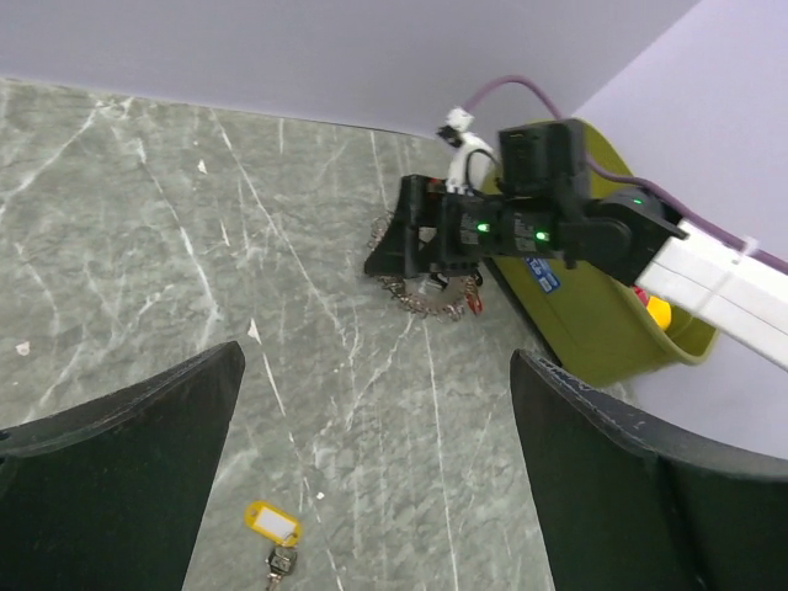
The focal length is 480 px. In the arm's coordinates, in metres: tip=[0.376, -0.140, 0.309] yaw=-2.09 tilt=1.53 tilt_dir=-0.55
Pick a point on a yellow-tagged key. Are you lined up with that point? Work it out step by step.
Yellow-tagged key: at (272, 528)
Going straight down, the gripper lands at: (172, 524)
Gap right in the picture ≈ 0.075 m
Gap up in the picture ≈ 0.005 m
Picture right, in the arm's axes = (cos(yaw), sin(yaw)) = (cos(-2.09), sin(-2.09)) = (-0.496, -0.868)
Picture up, in the arm's axes = (-sin(yaw), cos(yaw)) = (0.868, -0.496)
Move = gap right * picture right + gap up * picture up = 0.075 * (-0.496, -0.868) + 0.005 * (0.868, -0.496) = (-0.033, -0.068) m
New position = tip + move = (0.376, -0.140) + (-0.033, -0.068) = (0.343, -0.208) m
Length of the move = sqrt((-0.033)^2 + (-0.068)^2) = 0.076 m
Lined up (within 0.02 m)? 0.076 >= 0.02, so no
